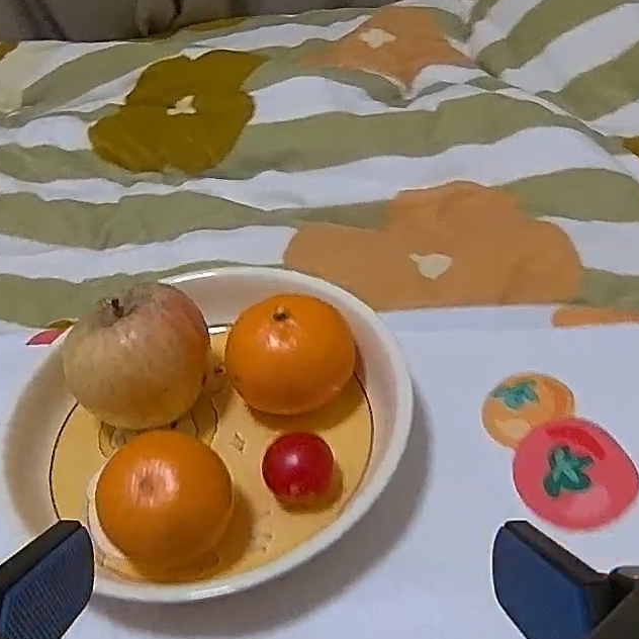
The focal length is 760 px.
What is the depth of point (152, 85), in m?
1.050
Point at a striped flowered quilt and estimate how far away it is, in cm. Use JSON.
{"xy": [515, 140], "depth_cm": 78.2}
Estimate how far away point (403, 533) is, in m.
0.320
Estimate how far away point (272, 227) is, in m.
0.793
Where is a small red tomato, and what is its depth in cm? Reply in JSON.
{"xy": [295, 468], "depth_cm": 31.8}
